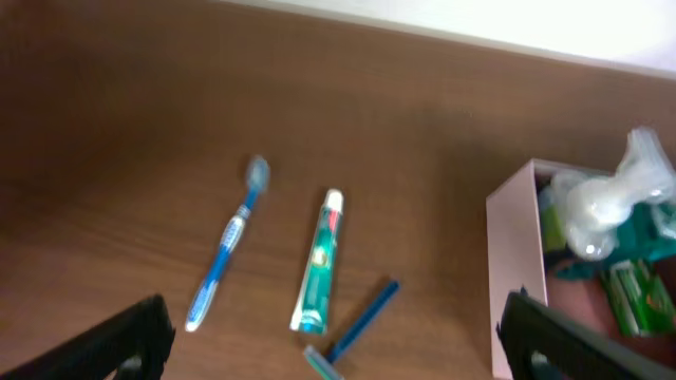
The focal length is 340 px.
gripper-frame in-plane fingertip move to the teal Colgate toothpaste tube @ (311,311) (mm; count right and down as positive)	-26, 173
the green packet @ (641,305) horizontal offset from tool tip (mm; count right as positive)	300
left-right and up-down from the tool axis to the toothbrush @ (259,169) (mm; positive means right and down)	-88, 73
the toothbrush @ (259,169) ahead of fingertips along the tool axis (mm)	278
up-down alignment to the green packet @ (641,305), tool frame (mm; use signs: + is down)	178
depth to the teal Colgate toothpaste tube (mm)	323
